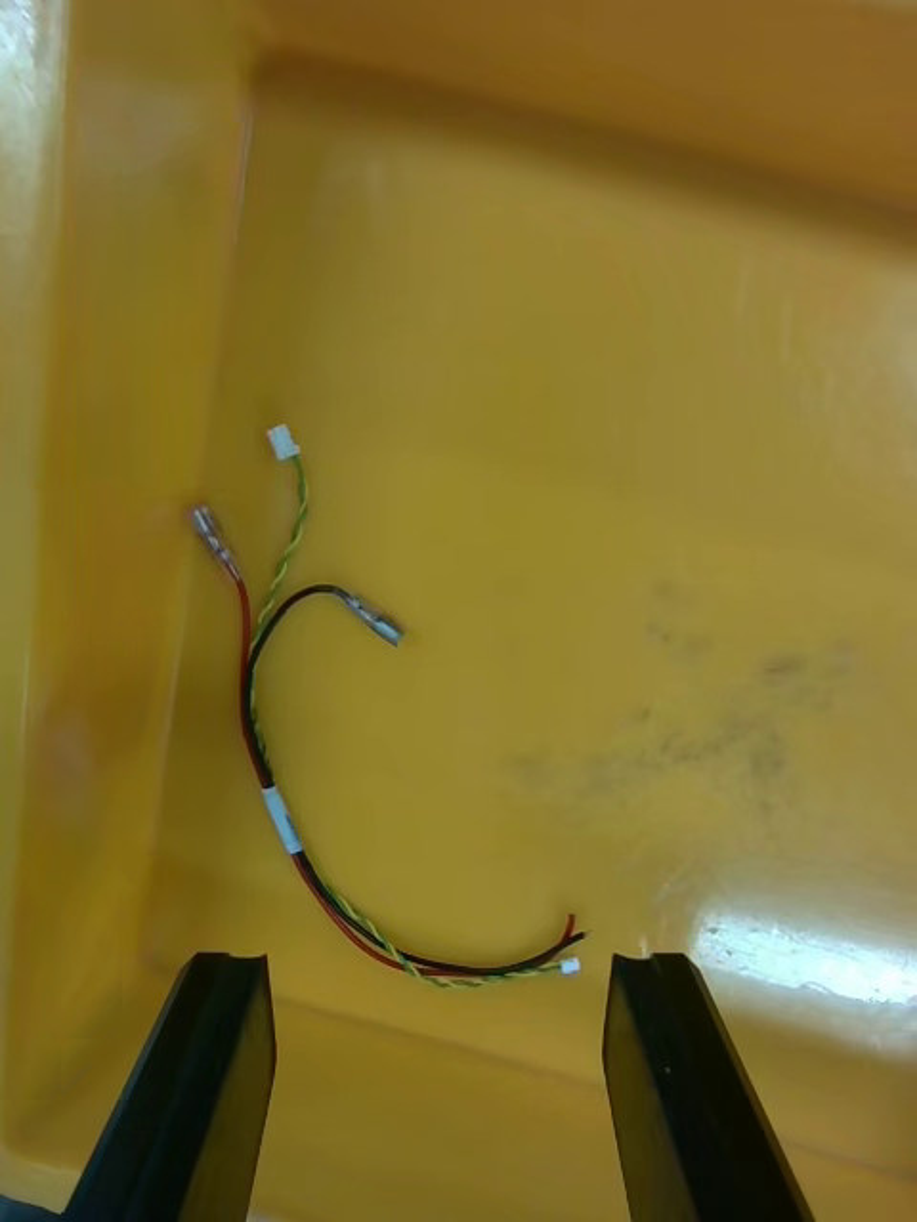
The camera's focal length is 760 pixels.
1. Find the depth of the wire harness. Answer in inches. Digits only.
9.3
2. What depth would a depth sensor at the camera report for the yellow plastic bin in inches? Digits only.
7.1
